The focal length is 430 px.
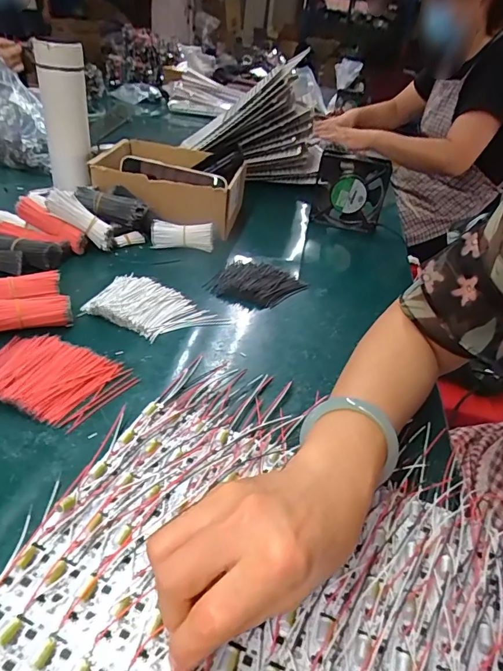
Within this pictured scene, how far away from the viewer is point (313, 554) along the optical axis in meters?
0.21

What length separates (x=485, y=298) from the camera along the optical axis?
32.3 cm

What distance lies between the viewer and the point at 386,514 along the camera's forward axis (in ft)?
1.03

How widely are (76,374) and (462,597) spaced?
340mm

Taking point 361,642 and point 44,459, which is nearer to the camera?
point 361,642

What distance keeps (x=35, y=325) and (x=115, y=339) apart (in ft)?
0.26

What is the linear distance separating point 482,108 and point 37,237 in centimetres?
107.0

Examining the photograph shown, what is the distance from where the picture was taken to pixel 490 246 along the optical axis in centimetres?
31.1

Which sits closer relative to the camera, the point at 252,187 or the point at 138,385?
the point at 138,385

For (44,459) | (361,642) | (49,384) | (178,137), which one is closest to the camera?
(361,642)

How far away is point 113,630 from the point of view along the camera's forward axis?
24.0 centimetres

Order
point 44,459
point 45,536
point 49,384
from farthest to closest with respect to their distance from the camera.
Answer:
point 49,384 > point 44,459 > point 45,536

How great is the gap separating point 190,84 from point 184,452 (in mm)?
1513

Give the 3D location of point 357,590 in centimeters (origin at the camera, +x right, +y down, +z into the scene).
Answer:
(6.4, 15.5, 26.3)

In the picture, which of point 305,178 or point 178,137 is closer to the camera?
point 305,178

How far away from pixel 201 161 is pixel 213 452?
55.5cm

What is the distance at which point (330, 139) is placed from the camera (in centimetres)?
116.1

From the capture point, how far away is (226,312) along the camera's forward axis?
20.55 inches

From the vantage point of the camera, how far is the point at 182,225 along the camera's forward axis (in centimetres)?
63.3

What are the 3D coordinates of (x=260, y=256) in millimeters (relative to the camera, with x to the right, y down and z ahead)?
(13, -118, 645)

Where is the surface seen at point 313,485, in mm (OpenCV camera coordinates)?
(36, 87, 249)

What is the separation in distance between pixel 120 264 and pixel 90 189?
0.14m

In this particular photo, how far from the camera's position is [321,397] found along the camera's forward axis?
416 mm
